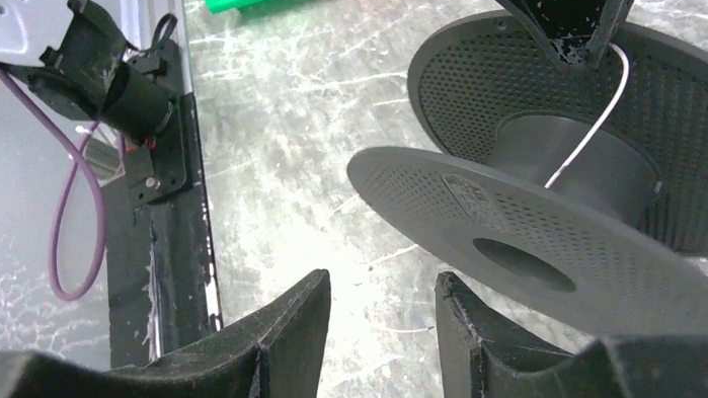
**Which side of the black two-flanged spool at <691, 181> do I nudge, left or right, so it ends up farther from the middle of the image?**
left

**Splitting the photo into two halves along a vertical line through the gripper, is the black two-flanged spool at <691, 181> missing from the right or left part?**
left

